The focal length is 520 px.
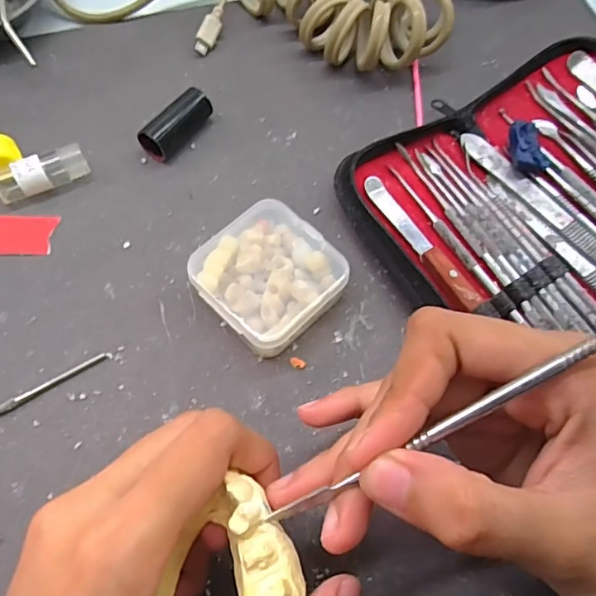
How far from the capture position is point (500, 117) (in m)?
0.281

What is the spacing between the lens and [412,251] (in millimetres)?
236

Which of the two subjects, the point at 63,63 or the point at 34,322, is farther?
the point at 63,63

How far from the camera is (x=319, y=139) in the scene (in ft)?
0.911

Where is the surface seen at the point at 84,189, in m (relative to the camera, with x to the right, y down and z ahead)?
(-0.107, -0.054, 0.263)

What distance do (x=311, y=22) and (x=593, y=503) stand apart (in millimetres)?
263

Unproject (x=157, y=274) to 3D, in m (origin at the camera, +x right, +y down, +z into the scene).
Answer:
(-0.065, -0.011, 0.243)

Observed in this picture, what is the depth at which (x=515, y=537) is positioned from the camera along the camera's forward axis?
0.125m

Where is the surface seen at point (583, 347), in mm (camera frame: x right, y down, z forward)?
(74, 13, 136)

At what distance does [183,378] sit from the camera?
223 millimetres

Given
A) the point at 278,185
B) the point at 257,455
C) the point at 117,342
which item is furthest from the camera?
the point at 278,185

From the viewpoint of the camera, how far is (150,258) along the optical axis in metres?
0.246

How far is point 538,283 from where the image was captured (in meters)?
0.237

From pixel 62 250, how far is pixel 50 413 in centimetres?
7.8

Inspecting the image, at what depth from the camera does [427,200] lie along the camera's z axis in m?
0.254

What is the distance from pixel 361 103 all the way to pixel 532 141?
0.093 meters

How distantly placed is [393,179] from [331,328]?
0.268 feet

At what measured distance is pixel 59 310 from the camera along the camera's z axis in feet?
0.767

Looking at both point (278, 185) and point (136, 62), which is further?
point (136, 62)

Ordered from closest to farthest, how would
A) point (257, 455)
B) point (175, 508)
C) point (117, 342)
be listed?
point (175, 508), point (257, 455), point (117, 342)

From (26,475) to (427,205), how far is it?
0.209 m

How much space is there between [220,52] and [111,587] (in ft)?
0.905

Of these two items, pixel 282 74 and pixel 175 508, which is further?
pixel 282 74
